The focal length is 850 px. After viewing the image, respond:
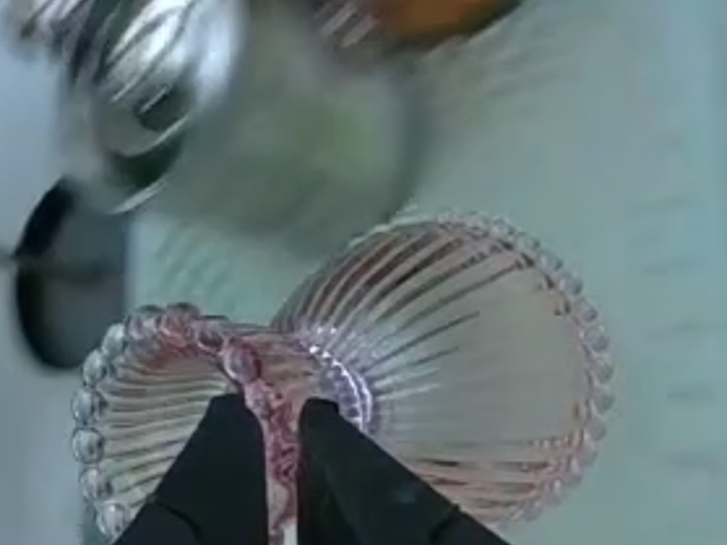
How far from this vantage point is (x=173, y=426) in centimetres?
12.9

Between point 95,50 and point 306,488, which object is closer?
point 306,488

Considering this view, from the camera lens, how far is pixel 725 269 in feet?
0.803

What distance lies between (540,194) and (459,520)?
21.3cm

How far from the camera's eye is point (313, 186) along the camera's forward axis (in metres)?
0.253

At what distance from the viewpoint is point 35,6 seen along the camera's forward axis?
26.8 centimetres

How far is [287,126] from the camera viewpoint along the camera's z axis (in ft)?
0.761

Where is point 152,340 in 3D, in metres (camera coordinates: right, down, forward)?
(-0.034, 0.011, 0.131)

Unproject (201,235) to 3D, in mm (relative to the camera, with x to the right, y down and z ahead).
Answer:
(-65, -14, 330)

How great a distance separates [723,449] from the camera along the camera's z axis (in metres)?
0.235

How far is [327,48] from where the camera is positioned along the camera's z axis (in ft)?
0.802

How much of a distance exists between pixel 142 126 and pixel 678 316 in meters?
0.157

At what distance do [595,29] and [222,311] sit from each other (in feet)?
0.518

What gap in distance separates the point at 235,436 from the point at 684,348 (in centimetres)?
18.3

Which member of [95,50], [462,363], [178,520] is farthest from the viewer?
[95,50]

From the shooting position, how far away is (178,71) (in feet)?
0.736

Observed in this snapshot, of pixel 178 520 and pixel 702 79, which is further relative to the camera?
pixel 702 79
